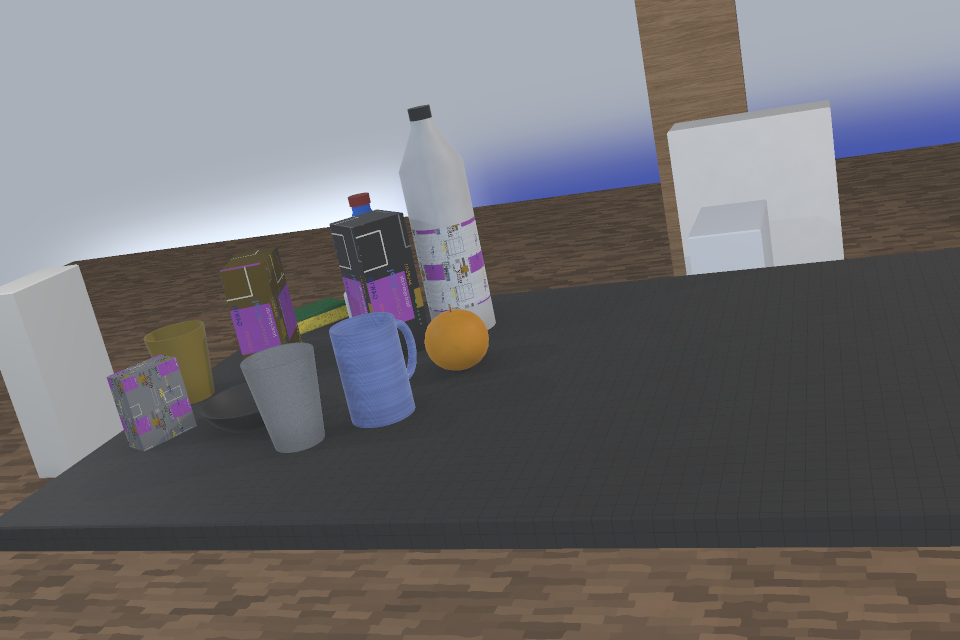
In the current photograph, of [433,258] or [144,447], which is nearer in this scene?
[144,447]

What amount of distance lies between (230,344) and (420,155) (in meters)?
3.067

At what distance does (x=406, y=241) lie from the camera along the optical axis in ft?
4.237

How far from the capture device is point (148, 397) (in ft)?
3.832

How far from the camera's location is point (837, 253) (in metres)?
2.788

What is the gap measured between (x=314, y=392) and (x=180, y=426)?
229mm

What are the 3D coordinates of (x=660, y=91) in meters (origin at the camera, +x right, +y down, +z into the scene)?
(0.651, -0.824, 3.555)

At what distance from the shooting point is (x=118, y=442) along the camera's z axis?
1.219 m

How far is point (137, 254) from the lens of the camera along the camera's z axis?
689.3 cm

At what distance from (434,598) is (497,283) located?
93.17 inches

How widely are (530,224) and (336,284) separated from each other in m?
1.121

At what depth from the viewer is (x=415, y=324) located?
1.317 metres

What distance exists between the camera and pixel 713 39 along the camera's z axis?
3.441m

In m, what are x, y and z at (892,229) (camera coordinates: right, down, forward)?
(1.618, -0.355, 3.867)

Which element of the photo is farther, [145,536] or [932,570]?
[932,570]

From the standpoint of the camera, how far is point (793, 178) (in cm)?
275.5

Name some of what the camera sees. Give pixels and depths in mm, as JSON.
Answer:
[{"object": "sponge", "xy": [320, 314], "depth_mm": 1537}, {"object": "cup", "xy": [186, 355], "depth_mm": 1282}]

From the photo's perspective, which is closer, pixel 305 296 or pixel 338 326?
pixel 338 326
